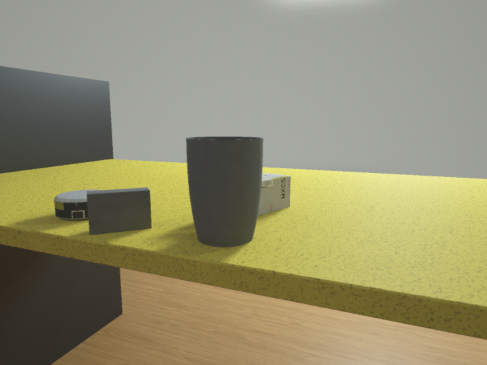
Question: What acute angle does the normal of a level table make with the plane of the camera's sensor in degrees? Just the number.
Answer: 10

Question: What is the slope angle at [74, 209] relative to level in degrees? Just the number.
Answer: 90

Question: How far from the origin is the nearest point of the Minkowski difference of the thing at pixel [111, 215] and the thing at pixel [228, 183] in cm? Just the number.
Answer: 6.9

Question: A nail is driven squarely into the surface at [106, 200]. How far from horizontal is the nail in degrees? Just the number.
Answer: 0

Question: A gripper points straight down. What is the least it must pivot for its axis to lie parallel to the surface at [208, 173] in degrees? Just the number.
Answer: 2

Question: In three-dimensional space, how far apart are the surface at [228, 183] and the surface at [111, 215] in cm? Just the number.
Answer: 18.5

